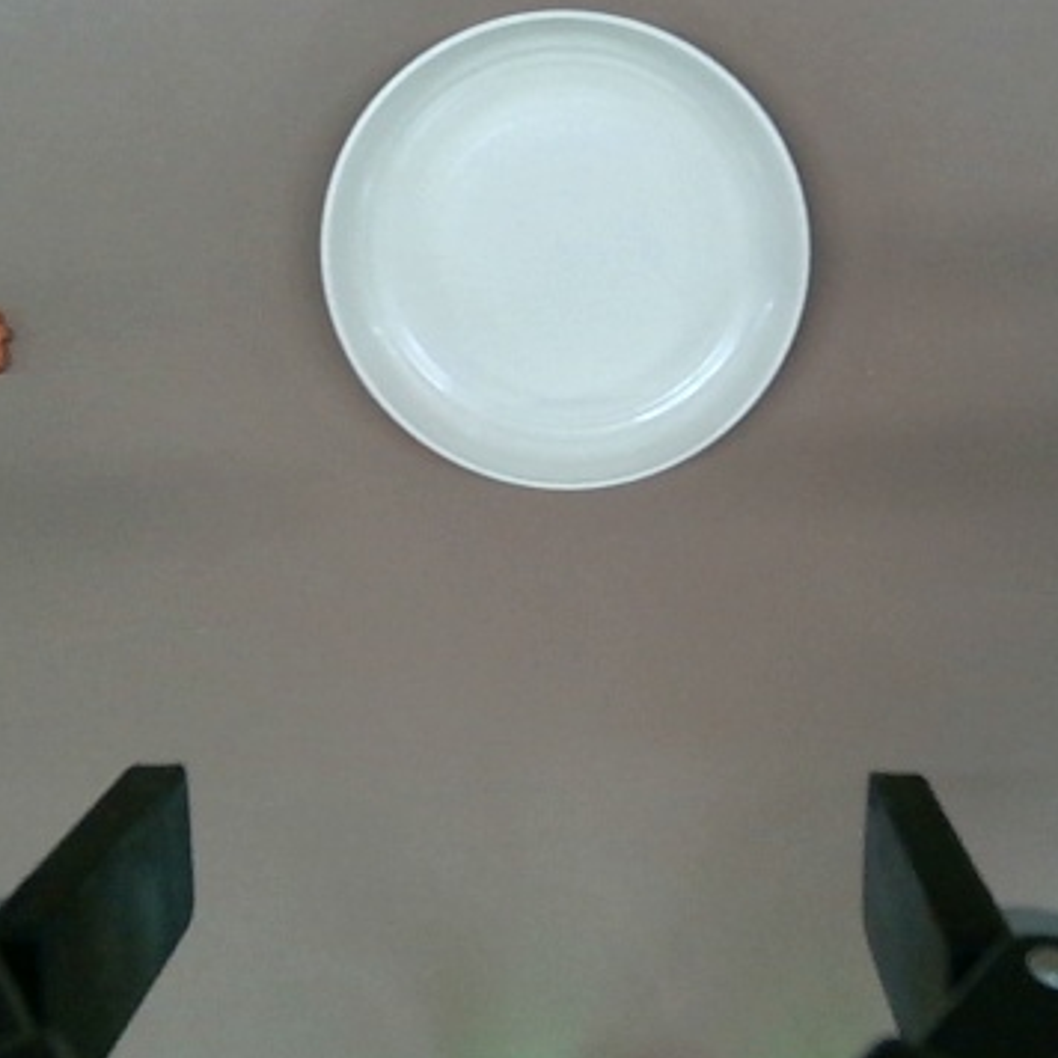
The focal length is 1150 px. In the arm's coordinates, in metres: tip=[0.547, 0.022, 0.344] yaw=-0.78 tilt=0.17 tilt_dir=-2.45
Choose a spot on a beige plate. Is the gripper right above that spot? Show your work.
Beige plate: at (566, 248)
Where the gripper would land: (592, 295)
Offset right in the image ≈ -0.011 m
Offset up in the image ≈ 0.020 m
Image right, in the arm's axes = (cos(yaw), sin(yaw)) = (cos(-0.78), sin(-0.78)) = (0.711, -0.703)
Image up, in the arm's axes = (-sin(yaw), cos(yaw)) = (0.703, 0.711)
Move = offset right × image right + offset up × image up = -0.011 × (0.711, -0.703) + 0.020 × (0.703, 0.711) = (0.006, 0.022) m
Target = tip + move = (0.547, 0.022) + (0.006, 0.022) = (0.553, 0.044) m
Length of the move = √(0.006² + 0.022²) = 0.023 m
Lined up (within 0.02 m)? 0.023 ≥ 0.02, so no
